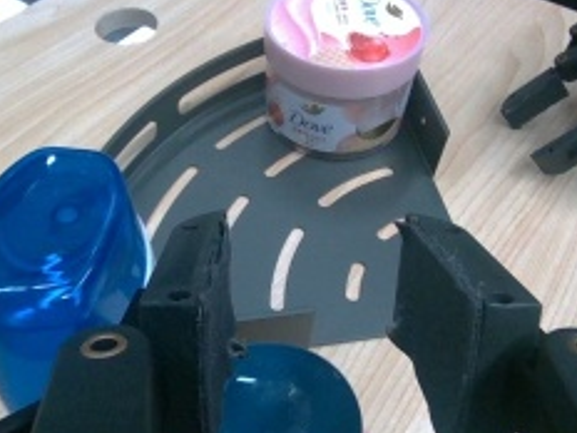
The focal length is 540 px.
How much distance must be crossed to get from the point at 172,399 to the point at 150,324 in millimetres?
12

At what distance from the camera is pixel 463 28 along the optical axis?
454 millimetres

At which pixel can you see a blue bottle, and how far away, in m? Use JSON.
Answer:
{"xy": [48, 267], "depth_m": 0.103}

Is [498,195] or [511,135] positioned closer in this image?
[498,195]

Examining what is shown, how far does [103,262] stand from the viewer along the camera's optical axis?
106 millimetres

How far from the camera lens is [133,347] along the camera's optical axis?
2.80 inches

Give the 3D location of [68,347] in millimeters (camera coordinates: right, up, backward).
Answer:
(-30, -18, -71)

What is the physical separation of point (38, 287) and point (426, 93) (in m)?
0.284

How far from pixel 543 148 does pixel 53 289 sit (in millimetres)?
311

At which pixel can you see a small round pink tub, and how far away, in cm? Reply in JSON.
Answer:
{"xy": [344, 60], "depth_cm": 30.1}

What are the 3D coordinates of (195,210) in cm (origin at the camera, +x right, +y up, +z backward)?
(-5.6, 0.3, -32.1)

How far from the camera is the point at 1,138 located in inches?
13.94

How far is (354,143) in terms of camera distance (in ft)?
1.113

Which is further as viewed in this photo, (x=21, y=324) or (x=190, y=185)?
(x=190, y=185)

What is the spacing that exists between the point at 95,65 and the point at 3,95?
0.069 meters

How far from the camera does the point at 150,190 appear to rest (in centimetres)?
33.0

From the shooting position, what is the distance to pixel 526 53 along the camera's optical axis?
0.436 m

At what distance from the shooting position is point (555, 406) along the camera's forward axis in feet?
0.216
